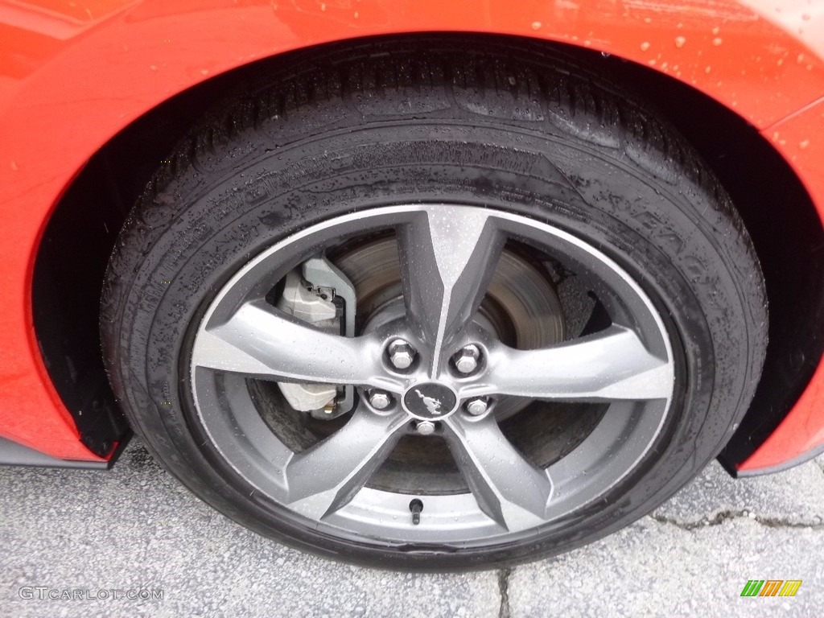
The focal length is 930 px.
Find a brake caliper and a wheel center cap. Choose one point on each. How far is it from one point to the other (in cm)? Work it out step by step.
Brake caliper: at (328, 315), depth ≈ 103.1 cm
Wheel center cap: at (430, 401), depth ≈ 100.7 cm
Offset in the image plane ≈ 14.6 cm
Depth offset = 103.1 - 100.7 = 2.4 cm
Distance = √(offset in the image plane² + depth offset²) = √(14.6² + 2.4²) = 14.8 cm
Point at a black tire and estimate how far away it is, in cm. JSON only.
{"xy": [437, 158], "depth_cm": 84.1}
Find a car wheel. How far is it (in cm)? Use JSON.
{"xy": [433, 307], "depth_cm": 92.7}
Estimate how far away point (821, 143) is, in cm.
80.5
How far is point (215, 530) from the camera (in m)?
1.188
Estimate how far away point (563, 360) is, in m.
0.965
